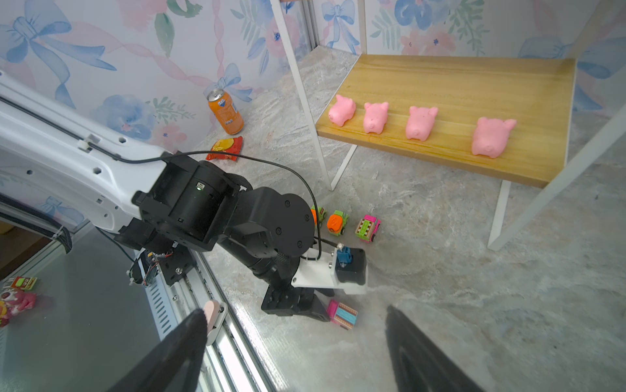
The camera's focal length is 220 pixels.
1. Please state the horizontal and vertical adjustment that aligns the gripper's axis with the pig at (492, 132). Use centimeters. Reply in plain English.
The offset is 21.4 centimeters to the right and 3.9 centimeters up.
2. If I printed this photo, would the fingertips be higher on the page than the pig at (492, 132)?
No.
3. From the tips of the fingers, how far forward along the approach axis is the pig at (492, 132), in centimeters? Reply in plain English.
Still 17.4 centimeters.
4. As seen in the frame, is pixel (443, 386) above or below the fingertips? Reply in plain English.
In the frame, pixel (443, 386) is below the fingertips.
